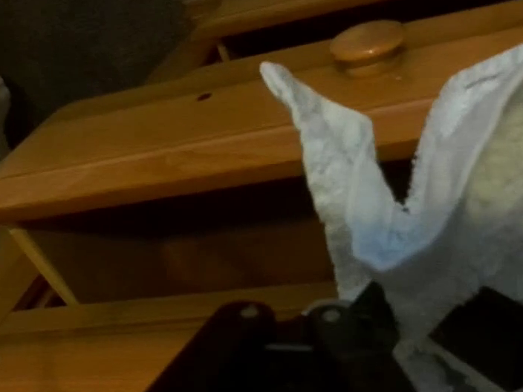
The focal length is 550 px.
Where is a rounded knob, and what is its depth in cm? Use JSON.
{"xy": [367, 44], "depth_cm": 29.6}
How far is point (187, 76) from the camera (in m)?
0.395
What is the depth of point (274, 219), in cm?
48.1
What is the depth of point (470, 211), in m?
0.127
